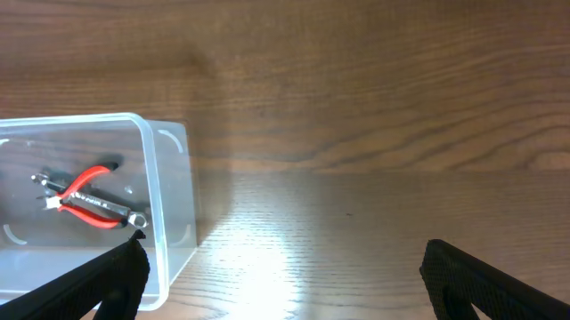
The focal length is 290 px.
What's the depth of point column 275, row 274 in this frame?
13.9 in.

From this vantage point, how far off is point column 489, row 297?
2.5 in.

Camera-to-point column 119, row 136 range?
13.9 in.

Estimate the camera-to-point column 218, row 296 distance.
14.5 in.

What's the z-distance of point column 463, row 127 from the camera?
11.8 in.

